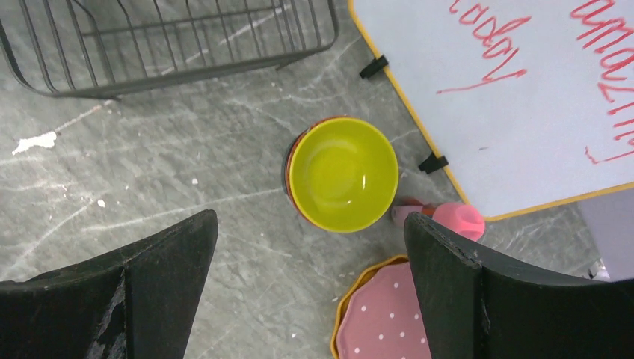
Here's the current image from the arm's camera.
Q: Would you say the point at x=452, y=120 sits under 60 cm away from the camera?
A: yes
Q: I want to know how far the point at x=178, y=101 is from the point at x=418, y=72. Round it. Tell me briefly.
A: A string stretched from the point at x=178, y=101 to the point at x=418, y=72 would measure 28 cm.
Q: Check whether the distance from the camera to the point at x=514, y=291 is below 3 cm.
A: no
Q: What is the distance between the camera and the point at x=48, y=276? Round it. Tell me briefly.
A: The estimated depth of the point at x=48, y=276 from the camera is 8 cm.
